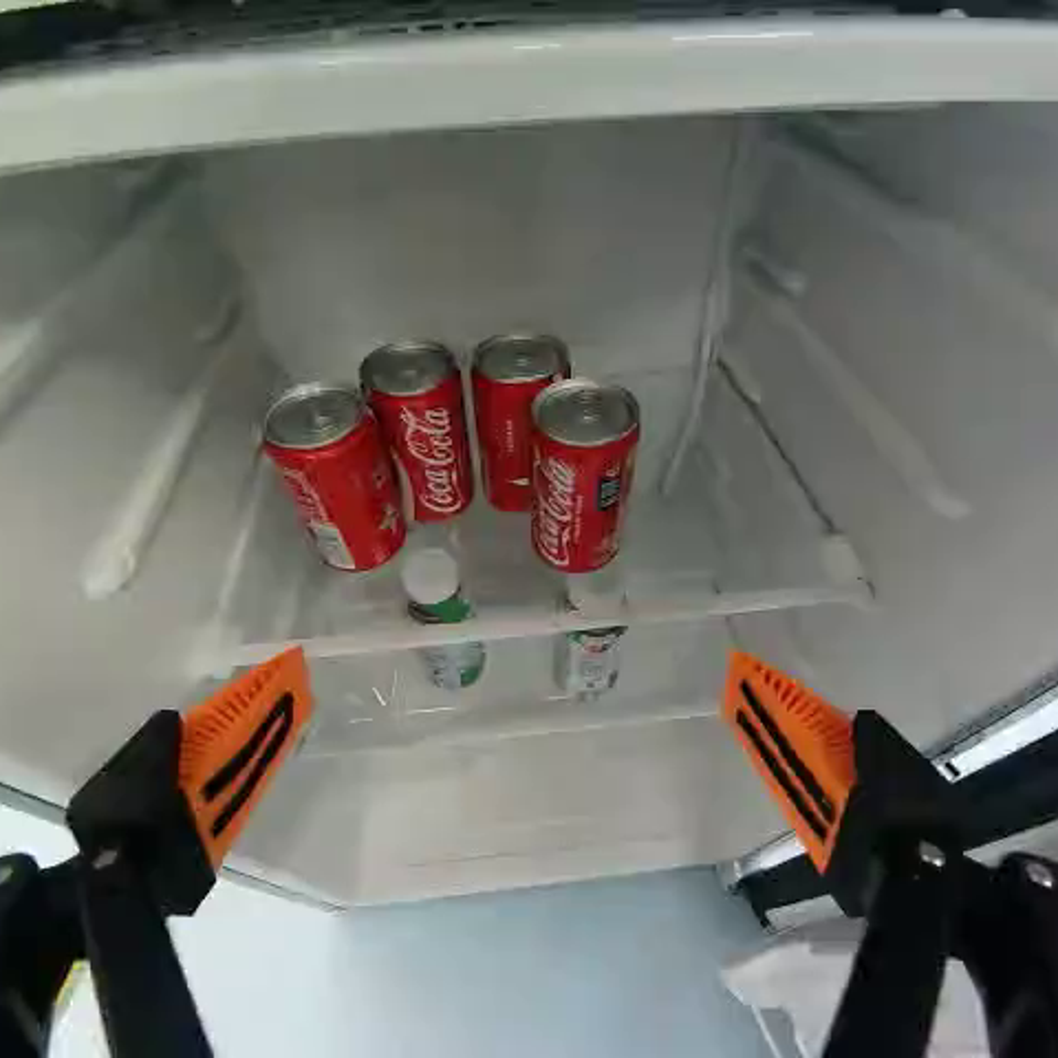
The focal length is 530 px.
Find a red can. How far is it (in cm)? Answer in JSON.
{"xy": [322, 435], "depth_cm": 26.0}
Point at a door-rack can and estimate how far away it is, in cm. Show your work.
Location: (512, 364)
Edges: (521, 336), (521, 510)
Size in pixels = 510 − 336 = 174 px
Physical size ≈ 10.5 cm
Depth = focal length × physical size ÷ size in pixels = 530 × 10.5 ÷ 174 = 32.0 cm
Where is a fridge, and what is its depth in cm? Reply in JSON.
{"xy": [876, 247], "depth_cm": 27.5}
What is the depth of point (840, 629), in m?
0.342
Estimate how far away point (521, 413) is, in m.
0.295
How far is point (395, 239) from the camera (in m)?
0.386
